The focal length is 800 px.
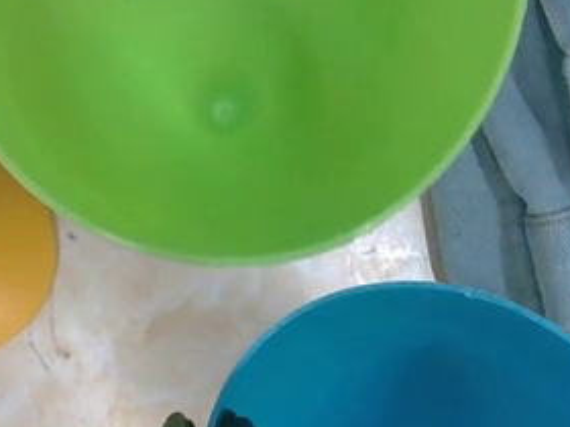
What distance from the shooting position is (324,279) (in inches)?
11.00

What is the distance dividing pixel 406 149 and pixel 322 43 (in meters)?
0.071

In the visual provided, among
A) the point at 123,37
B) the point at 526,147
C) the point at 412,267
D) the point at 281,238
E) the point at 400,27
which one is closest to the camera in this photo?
the point at 281,238

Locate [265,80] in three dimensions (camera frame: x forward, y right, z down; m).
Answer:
(0.215, -0.005, -0.034)

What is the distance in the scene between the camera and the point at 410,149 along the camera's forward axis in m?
0.129

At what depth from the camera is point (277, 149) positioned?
20.7cm

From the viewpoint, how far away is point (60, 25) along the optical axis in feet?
0.499

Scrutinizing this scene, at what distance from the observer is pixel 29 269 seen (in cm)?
26.8

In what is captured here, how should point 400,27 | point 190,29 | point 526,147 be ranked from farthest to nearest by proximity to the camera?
1. point 526,147
2. point 190,29
3. point 400,27

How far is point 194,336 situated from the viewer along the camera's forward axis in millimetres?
273

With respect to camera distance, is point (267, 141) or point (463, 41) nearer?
point (463, 41)

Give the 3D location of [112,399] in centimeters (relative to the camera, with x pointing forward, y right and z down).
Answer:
(26.9, -6.0, 6.5)

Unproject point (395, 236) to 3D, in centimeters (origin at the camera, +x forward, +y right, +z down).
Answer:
(28.1, 3.8, 0.9)

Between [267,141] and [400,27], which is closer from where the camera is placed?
[400,27]

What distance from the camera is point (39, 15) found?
144 millimetres

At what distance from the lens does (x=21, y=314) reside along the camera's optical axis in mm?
267

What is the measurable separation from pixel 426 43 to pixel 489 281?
5.80 inches

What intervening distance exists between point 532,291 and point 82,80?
0.169 meters

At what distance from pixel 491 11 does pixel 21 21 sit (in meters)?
0.075

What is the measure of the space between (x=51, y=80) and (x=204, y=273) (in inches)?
5.36

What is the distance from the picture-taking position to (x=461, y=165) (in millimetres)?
268

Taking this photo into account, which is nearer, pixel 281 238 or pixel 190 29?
pixel 281 238
